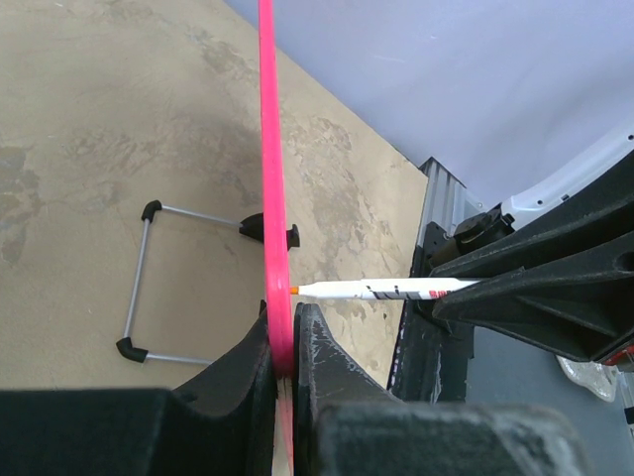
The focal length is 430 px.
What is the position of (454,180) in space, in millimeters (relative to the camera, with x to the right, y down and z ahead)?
(277, -115, 859)

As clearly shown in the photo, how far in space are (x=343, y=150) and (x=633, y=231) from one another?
550 mm

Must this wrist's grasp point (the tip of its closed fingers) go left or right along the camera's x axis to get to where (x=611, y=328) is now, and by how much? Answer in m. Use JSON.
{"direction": "right", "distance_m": 0.140}

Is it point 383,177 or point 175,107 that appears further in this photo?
point 383,177

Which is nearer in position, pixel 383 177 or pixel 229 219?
pixel 229 219

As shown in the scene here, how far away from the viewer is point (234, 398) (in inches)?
2.82

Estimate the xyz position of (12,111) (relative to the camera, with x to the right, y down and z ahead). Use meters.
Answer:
(-0.280, -0.116, 0.388)

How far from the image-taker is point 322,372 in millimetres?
87

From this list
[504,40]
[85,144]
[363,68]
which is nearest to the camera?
[85,144]

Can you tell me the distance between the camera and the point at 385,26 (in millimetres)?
720

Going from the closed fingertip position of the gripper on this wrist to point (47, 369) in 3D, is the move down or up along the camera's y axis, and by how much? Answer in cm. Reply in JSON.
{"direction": "down", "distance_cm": 6.7}

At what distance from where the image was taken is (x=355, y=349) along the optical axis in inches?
19.03

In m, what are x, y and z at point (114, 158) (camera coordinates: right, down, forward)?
(-0.203, -0.080, 0.427)

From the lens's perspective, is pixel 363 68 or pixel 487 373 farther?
pixel 363 68

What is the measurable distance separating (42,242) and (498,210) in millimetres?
507

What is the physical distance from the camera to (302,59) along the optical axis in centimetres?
80.0

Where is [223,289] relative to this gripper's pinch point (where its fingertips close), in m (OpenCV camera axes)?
(-0.086, 0.024, 0.275)

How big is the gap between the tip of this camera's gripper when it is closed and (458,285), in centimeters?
9.1

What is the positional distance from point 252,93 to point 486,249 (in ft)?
1.669

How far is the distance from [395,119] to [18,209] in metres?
0.654

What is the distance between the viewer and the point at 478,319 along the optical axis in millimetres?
204

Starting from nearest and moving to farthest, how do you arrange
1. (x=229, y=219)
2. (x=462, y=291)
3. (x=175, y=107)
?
(x=462, y=291) < (x=229, y=219) < (x=175, y=107)

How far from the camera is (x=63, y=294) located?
1.090 ft

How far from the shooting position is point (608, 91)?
68.3 centimetres

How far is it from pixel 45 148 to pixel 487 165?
2.400 feet

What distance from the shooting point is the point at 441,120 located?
79.7 centimetres

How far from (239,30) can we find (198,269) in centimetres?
47.1
